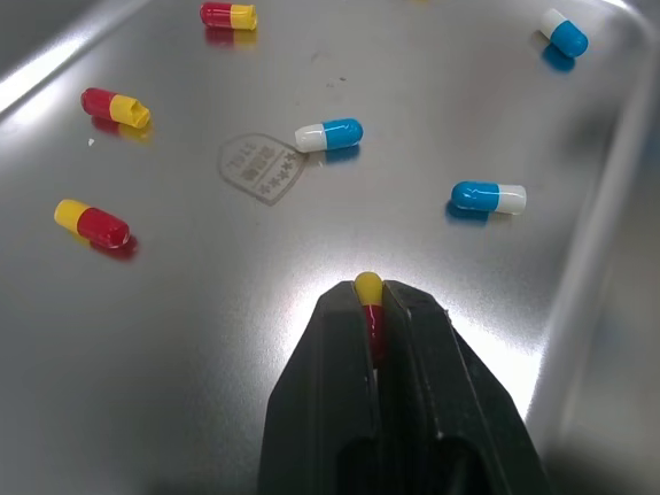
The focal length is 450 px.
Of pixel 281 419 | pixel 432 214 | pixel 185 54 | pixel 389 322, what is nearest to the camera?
pixel 281 419

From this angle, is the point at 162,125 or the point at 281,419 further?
the point at 162,125

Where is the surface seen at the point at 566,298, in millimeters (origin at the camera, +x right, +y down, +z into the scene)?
(53, 11, 100)

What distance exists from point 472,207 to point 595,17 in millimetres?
97

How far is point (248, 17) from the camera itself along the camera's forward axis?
14.3 centimetres

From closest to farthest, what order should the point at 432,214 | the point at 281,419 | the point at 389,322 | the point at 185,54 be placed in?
the point at 281,419 → the point at 389,322 → the point at 432,214 → the point at 185,54

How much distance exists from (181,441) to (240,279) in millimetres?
35

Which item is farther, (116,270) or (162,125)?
(162,125)

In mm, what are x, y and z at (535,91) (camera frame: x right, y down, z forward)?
(62, -47, 136)

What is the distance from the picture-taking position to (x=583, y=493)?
3.04 inches

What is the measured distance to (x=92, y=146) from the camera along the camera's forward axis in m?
0.121

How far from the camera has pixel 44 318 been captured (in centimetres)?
9.7

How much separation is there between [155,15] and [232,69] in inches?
1.47

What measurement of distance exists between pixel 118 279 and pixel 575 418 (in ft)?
0.324

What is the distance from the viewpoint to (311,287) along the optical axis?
0.339 ft

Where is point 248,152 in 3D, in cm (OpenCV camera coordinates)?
(-2.2, -2.5, 12.2)

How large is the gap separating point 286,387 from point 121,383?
4.1cm

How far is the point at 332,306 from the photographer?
89 mm

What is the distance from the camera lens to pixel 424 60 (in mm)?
141

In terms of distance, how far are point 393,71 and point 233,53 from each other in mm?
49

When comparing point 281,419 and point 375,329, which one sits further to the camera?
point 375,329

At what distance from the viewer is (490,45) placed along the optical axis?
0.477ft

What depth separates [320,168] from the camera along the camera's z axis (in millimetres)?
120
